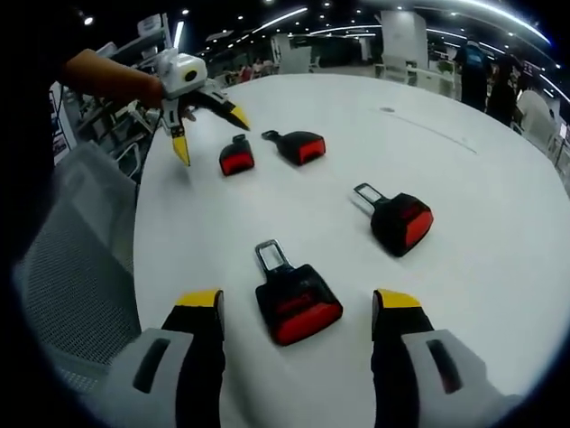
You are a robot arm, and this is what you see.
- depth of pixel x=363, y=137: 11.8in
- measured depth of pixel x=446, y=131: 11.5in
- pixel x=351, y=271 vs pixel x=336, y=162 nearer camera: pixel x=351, y=271
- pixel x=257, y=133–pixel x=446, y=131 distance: 17.7in
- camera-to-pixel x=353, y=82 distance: 27.9in
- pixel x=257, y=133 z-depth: 15.4in
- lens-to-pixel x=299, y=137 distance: 10.5in
